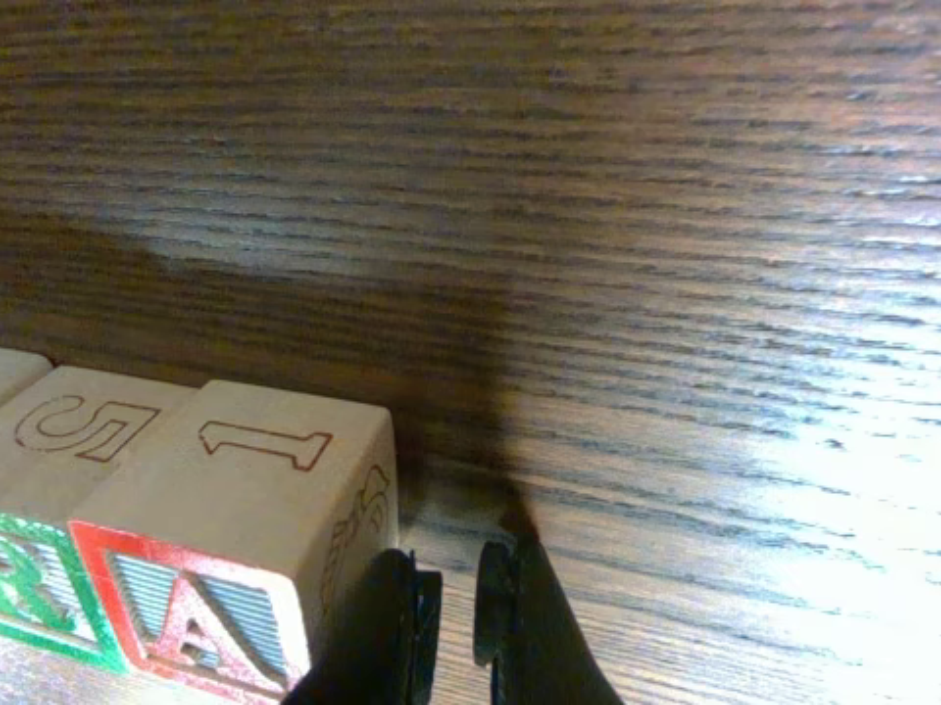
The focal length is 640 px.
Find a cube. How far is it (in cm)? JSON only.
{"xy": [238, 525], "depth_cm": 7.3}
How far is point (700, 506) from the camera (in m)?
0.082
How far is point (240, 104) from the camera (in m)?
0.073
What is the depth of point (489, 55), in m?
0.063
